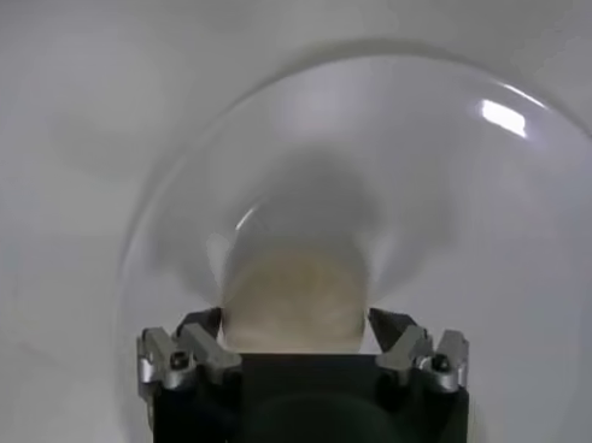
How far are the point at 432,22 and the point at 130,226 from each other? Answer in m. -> 0.226 meters or so.
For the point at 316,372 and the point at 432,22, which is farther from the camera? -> The point at 432,22 is further away.
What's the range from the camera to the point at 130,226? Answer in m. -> I'd say 0.239 meters.
